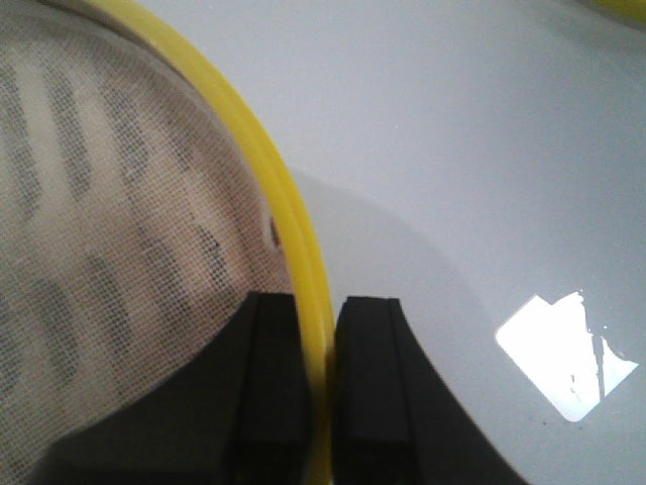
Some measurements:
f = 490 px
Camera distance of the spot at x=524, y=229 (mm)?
230 mm
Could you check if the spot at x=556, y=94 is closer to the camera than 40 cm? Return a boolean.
true
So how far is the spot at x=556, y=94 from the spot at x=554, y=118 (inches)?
0.5 in
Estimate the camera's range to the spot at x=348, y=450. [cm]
7.3 cm
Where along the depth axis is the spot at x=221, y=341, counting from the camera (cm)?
9.0 cm
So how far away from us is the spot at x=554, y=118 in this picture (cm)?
23.9 cm
